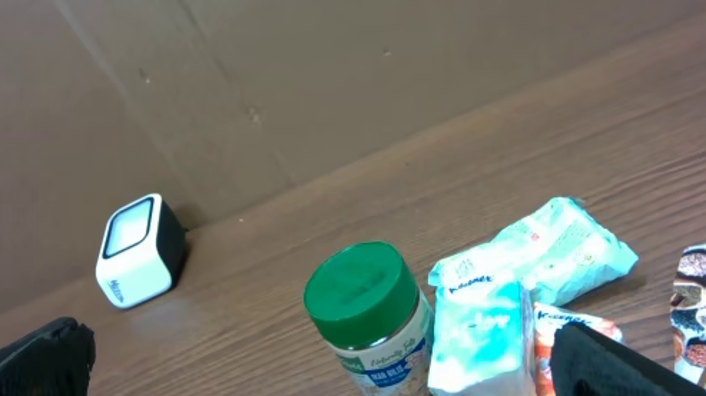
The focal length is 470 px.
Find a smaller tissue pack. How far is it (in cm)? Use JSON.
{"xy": [483, 360], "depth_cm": 22.9}
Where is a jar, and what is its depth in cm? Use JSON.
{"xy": [365, 302], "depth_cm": 25.5}
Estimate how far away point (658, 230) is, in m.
0.31
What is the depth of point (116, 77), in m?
0.61
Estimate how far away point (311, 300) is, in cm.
27.7
